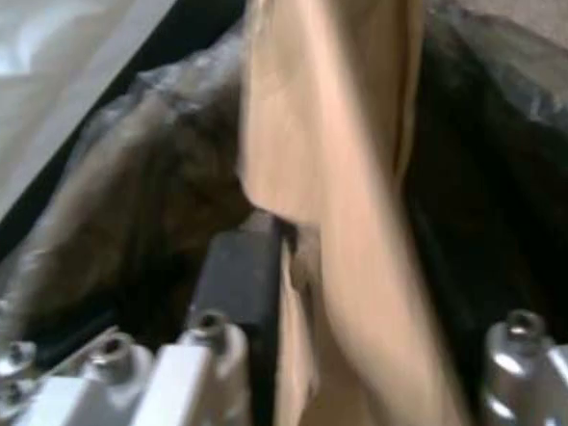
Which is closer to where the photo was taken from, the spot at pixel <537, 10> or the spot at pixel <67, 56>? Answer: spot at pixel <67, 56>
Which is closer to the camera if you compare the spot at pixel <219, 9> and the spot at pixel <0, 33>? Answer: spot at pixel <0, 33>
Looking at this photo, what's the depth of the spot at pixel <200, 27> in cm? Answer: 75.5
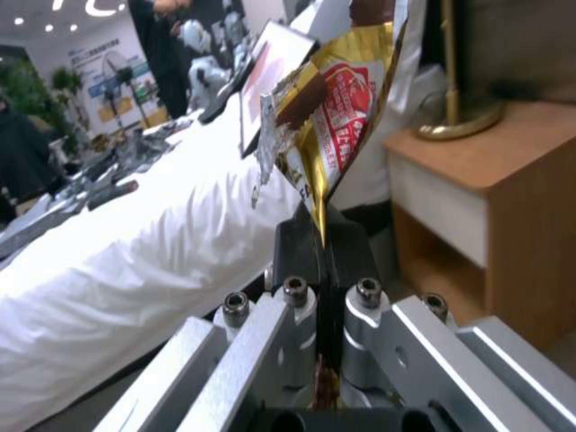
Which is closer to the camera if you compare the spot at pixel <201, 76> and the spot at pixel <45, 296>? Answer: spot at pixel <45, 296>
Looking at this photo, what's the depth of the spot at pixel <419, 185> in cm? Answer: 80.7
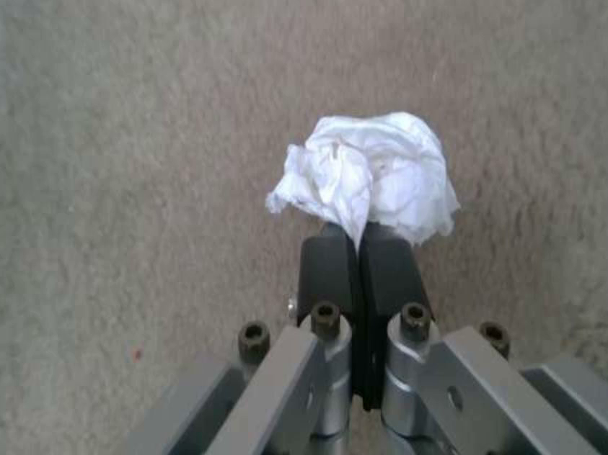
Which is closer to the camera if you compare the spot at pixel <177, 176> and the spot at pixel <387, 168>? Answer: spot at pixel <387, 168>
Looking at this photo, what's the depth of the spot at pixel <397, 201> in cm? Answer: 13.4
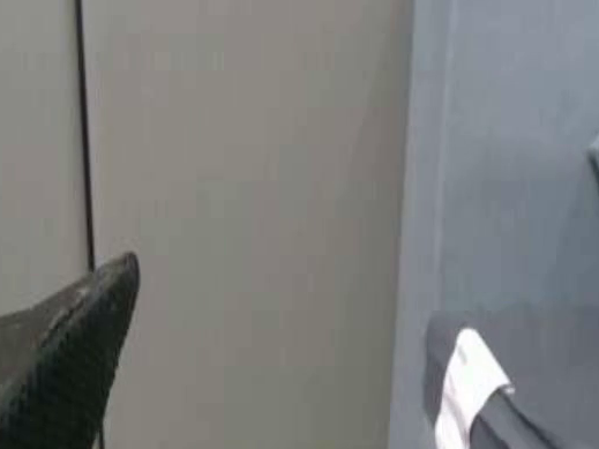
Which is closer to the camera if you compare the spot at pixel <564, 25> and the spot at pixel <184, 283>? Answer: spot at pixel <564, 25>
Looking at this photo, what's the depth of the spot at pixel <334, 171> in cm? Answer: 80.5
